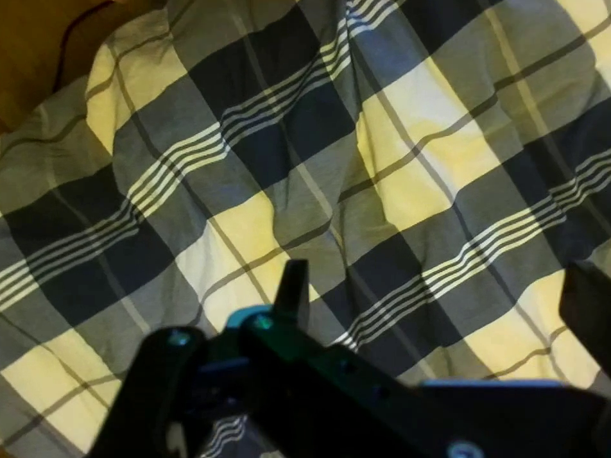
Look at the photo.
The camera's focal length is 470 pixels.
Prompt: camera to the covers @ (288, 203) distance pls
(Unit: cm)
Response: about 53.4 cm

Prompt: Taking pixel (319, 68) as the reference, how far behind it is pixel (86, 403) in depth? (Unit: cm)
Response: about 12.1 cm

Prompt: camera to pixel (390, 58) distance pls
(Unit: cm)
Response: about 48.4 cm

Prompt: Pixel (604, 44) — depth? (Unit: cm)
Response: about 46.6 cm

